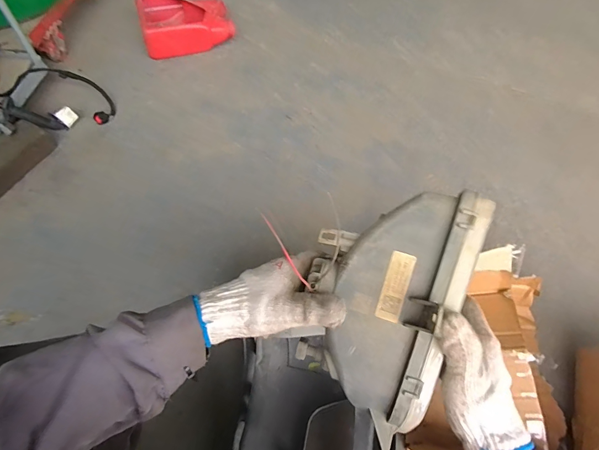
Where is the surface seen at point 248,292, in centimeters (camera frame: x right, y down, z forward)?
(-4.7, 6.3, 33.1)

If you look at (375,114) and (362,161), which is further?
(375,114)

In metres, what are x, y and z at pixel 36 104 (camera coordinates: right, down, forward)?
(-0.702, -0.318, 0.969)

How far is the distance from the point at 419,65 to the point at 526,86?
0.335 metres

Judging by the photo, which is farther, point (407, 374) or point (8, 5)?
point (8, 5)

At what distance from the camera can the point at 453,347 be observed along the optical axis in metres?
0.286

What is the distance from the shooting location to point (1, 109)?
902 millimetres

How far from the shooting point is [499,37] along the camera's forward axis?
1.330 m

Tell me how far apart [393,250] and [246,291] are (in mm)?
138

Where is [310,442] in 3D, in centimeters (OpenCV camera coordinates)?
(1.9, 38.6, 62.0)

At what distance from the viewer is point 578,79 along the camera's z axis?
1248 millimetres

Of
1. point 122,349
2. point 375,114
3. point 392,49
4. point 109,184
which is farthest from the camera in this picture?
point 392,49

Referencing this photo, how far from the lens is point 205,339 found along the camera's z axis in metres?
0.322

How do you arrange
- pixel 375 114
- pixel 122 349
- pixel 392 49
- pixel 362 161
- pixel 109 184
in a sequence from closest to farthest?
1. pixel 122 349
2. pixel 109 184
3. pixel 362 161
4. pixel 375 114
5. pixel 392 49

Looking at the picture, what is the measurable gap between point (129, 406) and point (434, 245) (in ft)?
0.998

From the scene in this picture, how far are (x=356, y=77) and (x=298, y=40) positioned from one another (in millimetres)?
273

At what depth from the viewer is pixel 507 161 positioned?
1.028 meters

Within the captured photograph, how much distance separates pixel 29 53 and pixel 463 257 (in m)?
1.212

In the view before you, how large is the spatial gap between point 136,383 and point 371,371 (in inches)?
7.82

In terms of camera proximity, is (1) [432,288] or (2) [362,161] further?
(2) [362,161]

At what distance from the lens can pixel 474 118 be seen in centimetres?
112.7

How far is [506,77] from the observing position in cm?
122.7

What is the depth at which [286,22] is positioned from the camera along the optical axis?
4.511 feet
